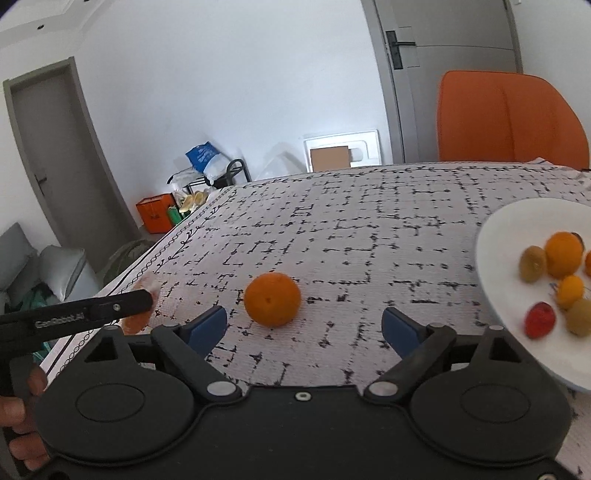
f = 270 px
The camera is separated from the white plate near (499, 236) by 183 mm.
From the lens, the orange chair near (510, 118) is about 512 mm away.
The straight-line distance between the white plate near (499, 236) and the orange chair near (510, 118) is 596 mm.
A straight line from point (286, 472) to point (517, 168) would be 474 mm long.
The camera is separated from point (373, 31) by 1156 mm.
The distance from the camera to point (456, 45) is 1050 mm.
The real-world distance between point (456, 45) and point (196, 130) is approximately 1851 mm.
